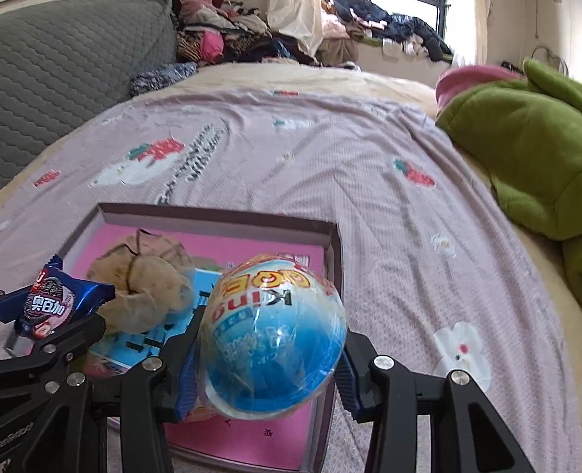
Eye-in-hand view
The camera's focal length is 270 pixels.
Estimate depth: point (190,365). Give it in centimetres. 7.7 cm.
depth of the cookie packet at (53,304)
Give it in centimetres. 11.1 cm.
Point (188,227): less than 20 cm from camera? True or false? False.
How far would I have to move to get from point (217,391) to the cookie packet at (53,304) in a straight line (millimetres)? 129 mm.
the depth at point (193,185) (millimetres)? 354 mm.
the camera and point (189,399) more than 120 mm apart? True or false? False.
